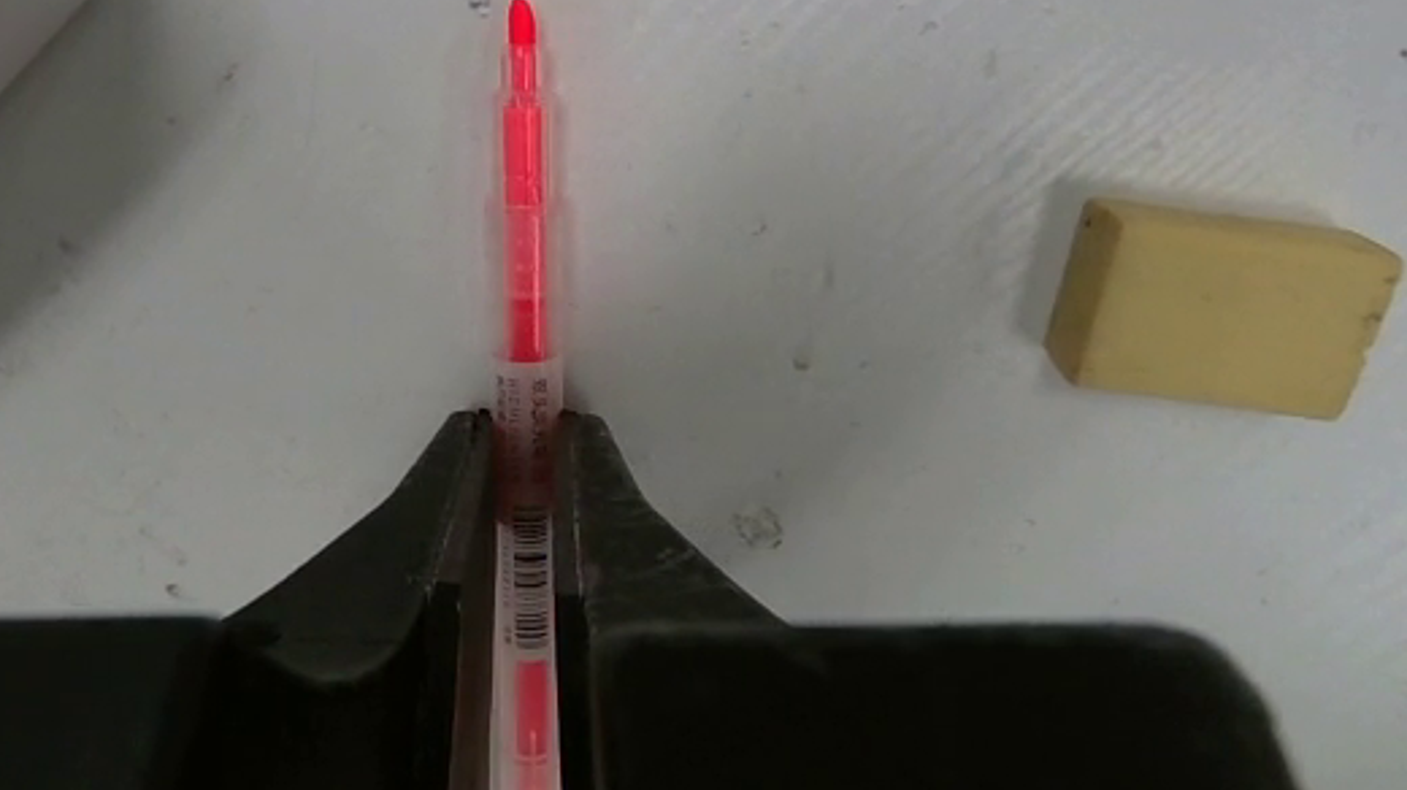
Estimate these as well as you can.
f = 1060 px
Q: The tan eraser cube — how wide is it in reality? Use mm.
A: 23 mm
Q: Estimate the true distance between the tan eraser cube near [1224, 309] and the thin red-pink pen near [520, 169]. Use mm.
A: 86 mm
